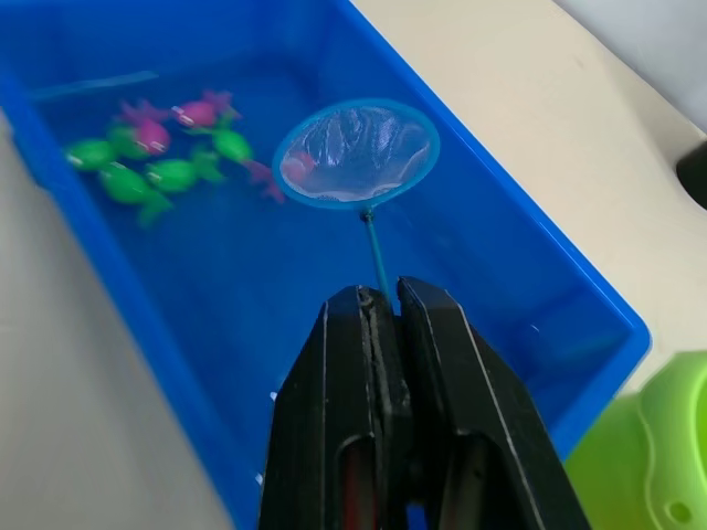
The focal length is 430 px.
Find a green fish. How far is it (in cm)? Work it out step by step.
Location: (124, 184)
Opposite edges: (105, 167), (157, 215)
Size in pixels = √((157 − 105)² + (215 − 167)²) = 71 px
Real size ≈ 3.5 cm
Depth = focal length × real size / size in pixels = 430 × 3.5 / 71 = 21.2 cm
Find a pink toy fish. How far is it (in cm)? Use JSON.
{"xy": [152, 138], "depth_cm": 23.5}
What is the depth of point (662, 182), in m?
0.438
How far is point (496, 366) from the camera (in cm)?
6.5
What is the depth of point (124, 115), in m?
0.241
